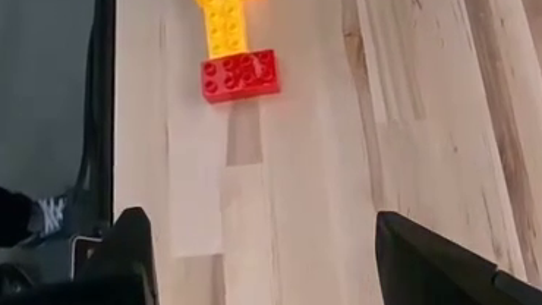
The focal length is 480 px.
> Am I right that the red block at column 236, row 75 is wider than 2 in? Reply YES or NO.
NO
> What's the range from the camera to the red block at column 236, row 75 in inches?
15.6 in
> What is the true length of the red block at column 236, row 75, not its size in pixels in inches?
2.5 in
